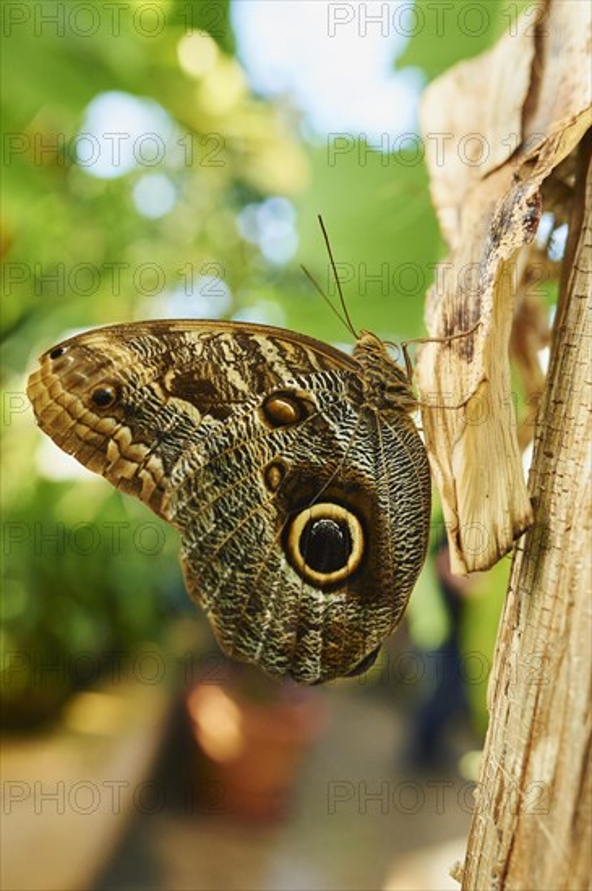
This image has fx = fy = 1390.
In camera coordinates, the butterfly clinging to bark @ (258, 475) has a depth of 30 cm.
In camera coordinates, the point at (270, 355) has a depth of 30 cm.
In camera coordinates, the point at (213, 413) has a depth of 30 cm.
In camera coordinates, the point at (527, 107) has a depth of 26 cm.
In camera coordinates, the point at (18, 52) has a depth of 35 cm.
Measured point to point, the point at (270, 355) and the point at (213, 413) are 2 cm apart.
